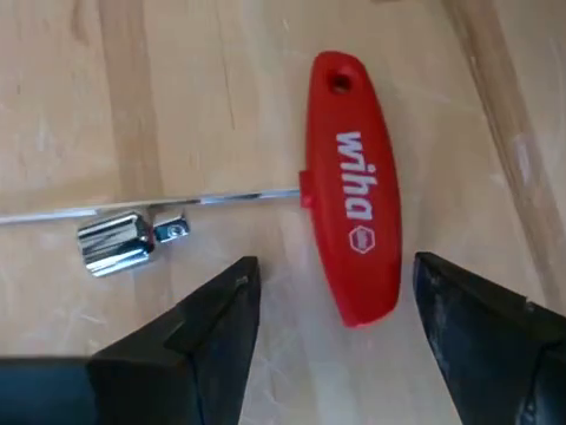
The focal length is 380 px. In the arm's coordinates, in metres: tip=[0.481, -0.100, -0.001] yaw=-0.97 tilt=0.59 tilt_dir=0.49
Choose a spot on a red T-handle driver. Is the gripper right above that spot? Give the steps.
Red T-handle driver: at (355, 188)
Spot straight below the gripper: (334, 275)
Error right in the picture ≈ 0.002 m
Error up in the picture ≈ 0.021 m
Picture right, in the arm's axes = (cos(yaw), sin(yaw)) = (cos(-0.97), sin(-0.97)) = (0.565, -0.825)
Picture up, in the arm's axes = (-sin(yaw), cos(yaw)) = (0.825, 0.565)
Move = error right × picture right + error up × picture up = 0.002 × (0.565, -0.825) + 0.021 × (0.825, 0.565) = (0.018, 0.010) m
Target = tip + move = (0.481, -0.100) + (0.018, 0.010) = (0.499, -0.090) m
Length of the move = √(0.018² + 0.010²) = 0.021 m
Lined up (within 0.02 m)? 0.021 ≥ 0.02, so no
